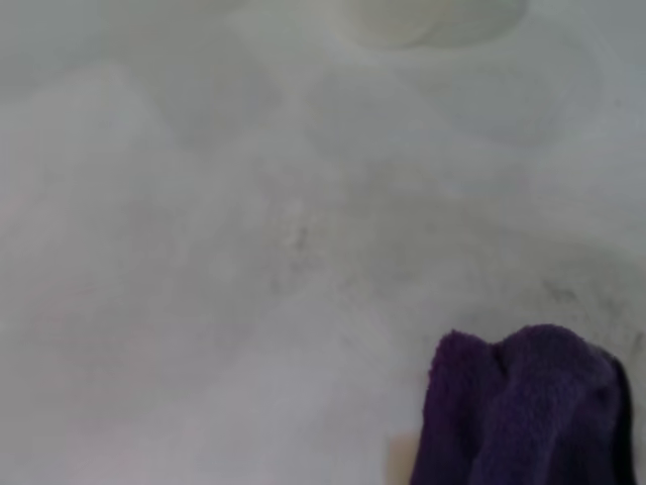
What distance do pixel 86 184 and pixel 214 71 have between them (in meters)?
0.076

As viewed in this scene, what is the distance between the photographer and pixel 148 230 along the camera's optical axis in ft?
0.792

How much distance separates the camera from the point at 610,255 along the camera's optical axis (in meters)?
0.235

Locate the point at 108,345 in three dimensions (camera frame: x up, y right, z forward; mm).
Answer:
(-36, -80, 221)

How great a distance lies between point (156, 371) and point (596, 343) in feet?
0.513

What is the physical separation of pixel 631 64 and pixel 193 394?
0.761 ft

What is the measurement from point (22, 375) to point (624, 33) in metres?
0.288

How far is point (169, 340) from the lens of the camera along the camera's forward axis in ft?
0.729

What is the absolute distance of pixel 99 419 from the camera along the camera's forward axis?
0.690 feet

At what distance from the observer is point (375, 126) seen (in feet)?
0.858

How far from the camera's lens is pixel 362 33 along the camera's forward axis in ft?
0.920

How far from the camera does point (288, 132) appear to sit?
26.1cm

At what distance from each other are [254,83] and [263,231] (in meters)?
0.074

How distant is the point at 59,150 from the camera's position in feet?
0.846

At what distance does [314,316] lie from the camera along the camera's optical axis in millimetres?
225

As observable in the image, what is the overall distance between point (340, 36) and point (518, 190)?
10.8cm

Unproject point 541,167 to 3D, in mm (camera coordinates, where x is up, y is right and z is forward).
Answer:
(31, 87, 252)

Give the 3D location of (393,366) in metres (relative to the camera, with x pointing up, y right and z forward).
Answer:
(-0.043, 0.022, 0.217)
